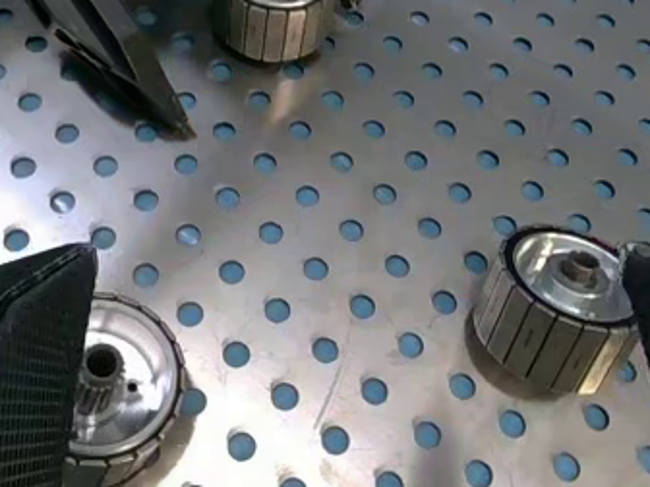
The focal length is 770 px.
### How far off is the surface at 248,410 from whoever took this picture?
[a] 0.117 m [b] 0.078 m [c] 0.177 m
c

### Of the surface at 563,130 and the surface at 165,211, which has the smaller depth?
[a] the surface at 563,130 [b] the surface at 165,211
b

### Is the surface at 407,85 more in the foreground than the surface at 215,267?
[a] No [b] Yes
a

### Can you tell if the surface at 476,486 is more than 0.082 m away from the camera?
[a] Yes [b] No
a

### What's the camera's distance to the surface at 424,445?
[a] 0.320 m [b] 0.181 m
b

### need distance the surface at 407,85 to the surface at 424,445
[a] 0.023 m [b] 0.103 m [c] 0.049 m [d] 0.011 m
b

